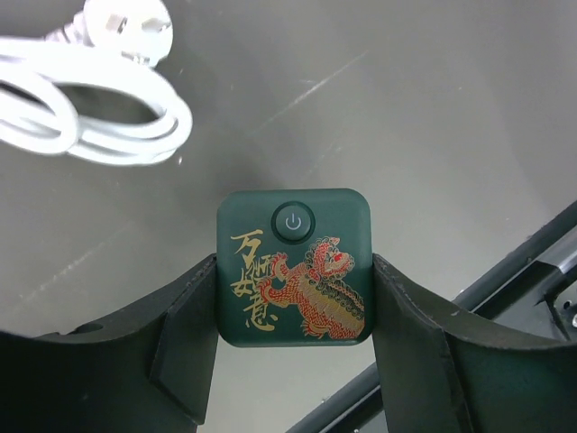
Prompt: Which is closest to the camera between the spot at pixel (242, 279) and the spot at pixel (443, 29)?
Response: the spot at pixel (242, 279)

Prompt: between the spot at pixel (329, 277) and the spot at pixel (380, 246) which is further from camera
Response: the spot at pixel (380, 246)

Prompt: Please tell me the depth of the spot at pixel (423, 290) as seen from the camera.
Response: 0.101 meters

Prompt: how far apart the spot at pixel (502, 97) and the spot at pixel (398, 401)
Response: 0.214 meters

Prompt: Quick one: the spot at pixel (398, 401) or the spot at pixel (502, 97), which is farther out from the camera?
Response: the spot at pixel (502, 97)

Prompt: What is the Euclidean distance between the spot at pixel (423, 290) and the spot at pixel (242, 279)?
Response: 0.060 meters

